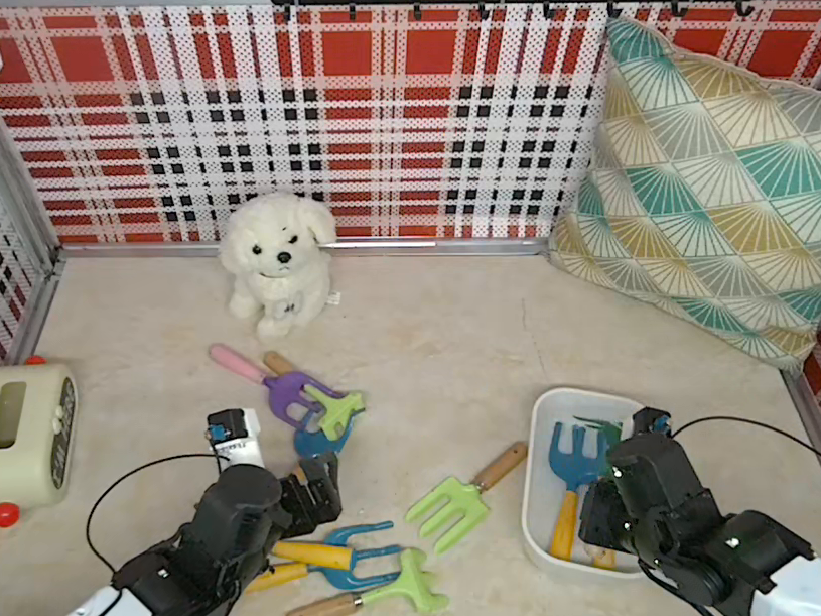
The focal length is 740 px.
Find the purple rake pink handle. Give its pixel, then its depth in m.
(291, 400), 1.028 m
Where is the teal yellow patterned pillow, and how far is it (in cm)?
(721, 203), 93.7 cm
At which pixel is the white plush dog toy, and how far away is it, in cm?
(274, 247), 99.0 cm
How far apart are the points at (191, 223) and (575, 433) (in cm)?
71.6
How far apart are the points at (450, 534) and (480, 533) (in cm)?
3.7
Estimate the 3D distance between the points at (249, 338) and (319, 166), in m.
0.299
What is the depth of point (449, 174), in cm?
120.4
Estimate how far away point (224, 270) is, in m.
1.028
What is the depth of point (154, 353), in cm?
110.6
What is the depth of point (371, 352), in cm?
110.6
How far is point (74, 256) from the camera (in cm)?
125.5
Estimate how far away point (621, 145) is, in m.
1.003
